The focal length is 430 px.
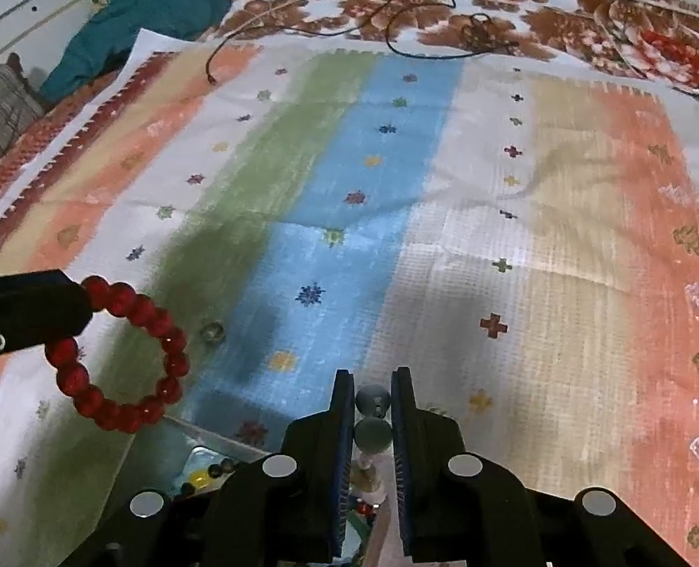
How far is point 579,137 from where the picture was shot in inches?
16.76

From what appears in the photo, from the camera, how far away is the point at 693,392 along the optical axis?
0.238 metres

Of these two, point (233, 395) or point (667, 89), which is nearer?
point (233, 395)

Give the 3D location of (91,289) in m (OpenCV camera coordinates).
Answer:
(-0.089, 0.002, 0.128)

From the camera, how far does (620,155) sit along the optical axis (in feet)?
1.318

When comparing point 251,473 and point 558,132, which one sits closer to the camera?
point 251,473

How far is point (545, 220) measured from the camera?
1.149ft

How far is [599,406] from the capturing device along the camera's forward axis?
249mm

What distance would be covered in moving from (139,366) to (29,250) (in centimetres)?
28.1

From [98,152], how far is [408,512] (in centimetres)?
64.8

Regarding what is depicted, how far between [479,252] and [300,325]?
0.154 metres

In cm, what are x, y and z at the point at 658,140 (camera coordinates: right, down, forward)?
(38.6, -18.3, 41.6)

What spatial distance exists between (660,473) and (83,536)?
40.3 cm

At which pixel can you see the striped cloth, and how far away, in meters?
(555,245), 0.333 meters

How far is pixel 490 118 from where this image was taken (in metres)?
0.461

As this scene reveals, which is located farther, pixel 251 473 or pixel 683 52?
pixel 683 52

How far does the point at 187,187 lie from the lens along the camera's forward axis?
0.443 m

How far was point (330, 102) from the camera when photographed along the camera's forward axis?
1.684 ft

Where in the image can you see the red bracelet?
(128, 364)
